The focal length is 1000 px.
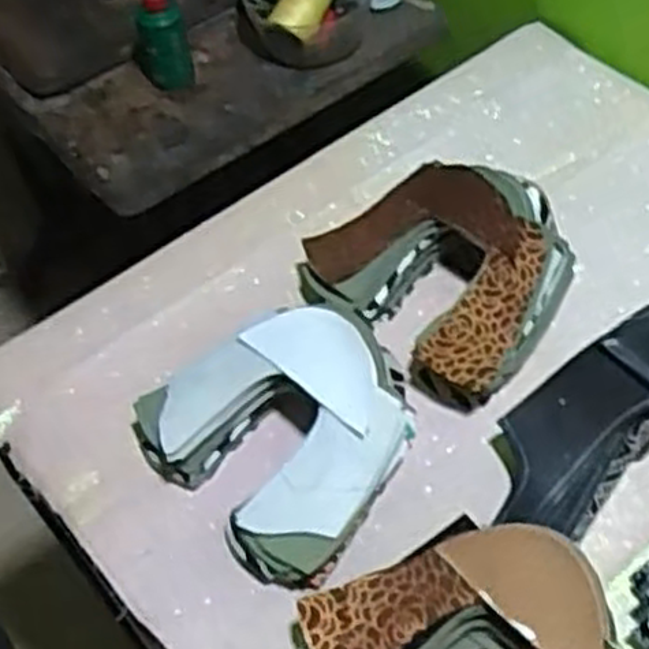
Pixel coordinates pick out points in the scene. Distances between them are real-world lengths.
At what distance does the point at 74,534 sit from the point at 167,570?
67mm

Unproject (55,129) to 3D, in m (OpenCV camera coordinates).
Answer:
(-0.240, -0.175, 0.907)

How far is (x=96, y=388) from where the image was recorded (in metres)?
0.715

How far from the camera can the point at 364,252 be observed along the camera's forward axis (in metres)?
0.729

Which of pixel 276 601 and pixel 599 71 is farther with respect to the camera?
pixel 599 71

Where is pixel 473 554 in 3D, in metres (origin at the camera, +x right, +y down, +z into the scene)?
(0.083, 0.128, 0.552)

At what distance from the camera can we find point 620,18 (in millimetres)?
933

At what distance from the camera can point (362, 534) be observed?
0.646 m

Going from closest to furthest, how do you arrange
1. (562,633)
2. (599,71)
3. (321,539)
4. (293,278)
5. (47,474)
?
(562,633) → (321,539) → (47,474) → (293,278) → (599,71)

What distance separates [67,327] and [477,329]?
313mm

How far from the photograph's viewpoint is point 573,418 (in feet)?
2.005

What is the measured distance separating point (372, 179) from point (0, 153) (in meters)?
1.141

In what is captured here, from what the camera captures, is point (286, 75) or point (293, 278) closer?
point (293, 278)

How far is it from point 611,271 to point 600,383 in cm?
16.0

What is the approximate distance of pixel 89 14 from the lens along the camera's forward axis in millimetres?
958

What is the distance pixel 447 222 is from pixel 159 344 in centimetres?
22.6

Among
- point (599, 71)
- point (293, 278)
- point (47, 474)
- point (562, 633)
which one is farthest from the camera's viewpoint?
point (599, 71)

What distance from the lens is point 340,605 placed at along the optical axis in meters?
0.565

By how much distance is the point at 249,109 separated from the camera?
91.3cm

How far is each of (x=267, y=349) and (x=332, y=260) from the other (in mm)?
114

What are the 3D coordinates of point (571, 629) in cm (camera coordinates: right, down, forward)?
(13.0, 15.9, 51.7)

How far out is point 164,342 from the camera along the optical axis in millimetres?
730

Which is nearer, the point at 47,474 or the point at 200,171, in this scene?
the point at 47,474
